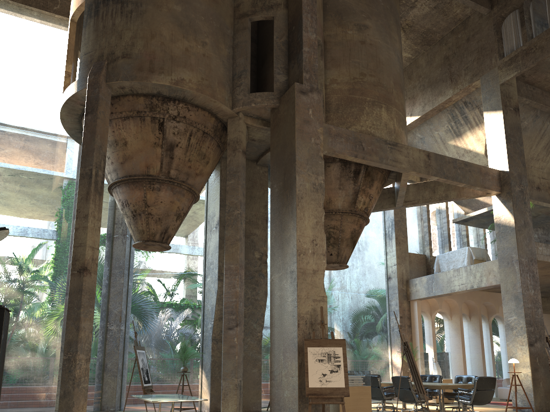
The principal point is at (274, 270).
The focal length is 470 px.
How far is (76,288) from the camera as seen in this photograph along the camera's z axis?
8046 mm

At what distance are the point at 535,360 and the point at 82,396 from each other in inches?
408

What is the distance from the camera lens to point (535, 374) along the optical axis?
11.6 metres

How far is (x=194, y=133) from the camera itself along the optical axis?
387 inches

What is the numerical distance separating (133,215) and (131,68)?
113 inches

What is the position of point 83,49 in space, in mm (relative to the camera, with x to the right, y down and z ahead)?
(-3795, -4368, 9355)

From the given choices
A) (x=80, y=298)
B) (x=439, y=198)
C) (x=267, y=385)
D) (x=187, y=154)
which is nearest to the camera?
(x=80, y=298)

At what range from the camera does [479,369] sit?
55.5 feet

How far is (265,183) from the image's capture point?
12530 mm

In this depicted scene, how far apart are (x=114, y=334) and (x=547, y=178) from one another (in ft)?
49.8

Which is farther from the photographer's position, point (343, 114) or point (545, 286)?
point (545, 286)

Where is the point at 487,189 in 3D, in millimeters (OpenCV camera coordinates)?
(5639, -2124, 12498)

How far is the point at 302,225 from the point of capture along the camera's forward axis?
28.2 feet

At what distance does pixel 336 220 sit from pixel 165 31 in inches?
223

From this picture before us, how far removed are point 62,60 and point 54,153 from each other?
73.2 ft

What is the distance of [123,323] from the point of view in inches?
482

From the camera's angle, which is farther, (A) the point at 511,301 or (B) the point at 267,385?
(B) the point at 267,385

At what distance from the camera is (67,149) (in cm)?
4488

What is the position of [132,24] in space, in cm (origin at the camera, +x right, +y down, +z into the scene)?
(-274, -473, 911)

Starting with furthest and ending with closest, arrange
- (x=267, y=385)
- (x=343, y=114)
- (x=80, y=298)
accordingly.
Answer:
(x=267, y=385) > (x=343, y=114) > (x=80, y=298)

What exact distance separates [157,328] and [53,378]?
9.05 metres

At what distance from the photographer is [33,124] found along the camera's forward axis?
81.4 feet

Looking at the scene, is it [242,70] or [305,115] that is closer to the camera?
[305,115]
